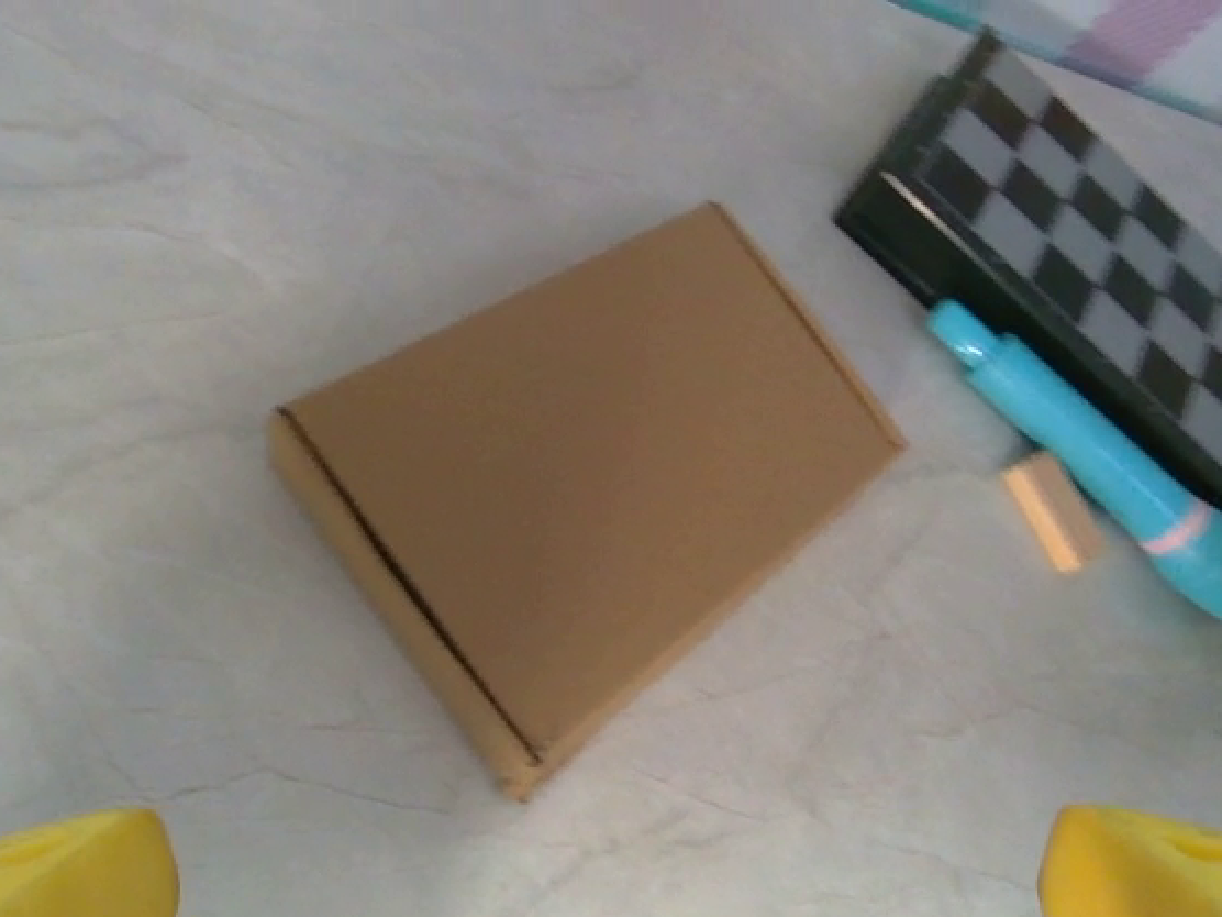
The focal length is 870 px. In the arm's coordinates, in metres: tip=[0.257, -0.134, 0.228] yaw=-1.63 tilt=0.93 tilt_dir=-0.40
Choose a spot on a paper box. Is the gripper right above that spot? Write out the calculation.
Paper box: at (590, 476)
Going straight down, the gripper lands at: (333, 888)
Gap right in the image ≈ 0.067 m
Gap up in the image ≈ 0.135 m
Image right, in the arm's axes = (cos(yaw), sin(yaw)) = (cos(-1.63), sin(-1.63)) = (-0.059, -0.998)
Image up, in the arm's axes = (-sin(yaw), cos(yaw)) = (0.998, -0.059)
Move = gap right * image right + gap up * image up = 0.067 * (-0.059, -0.998) + 0.135 * (0.998, -0.059) = (0.131, -0.075) m
Goal = tip + move = (0.257, -0.134) + (0.131, -0.075) = (0.388, -0.209) m
Length of the move = sqrt(0.131^2 + (-0.075)^2) = 0.151 m
Lined up (within 0.02 m)? 0.151 >= 0.02, so no
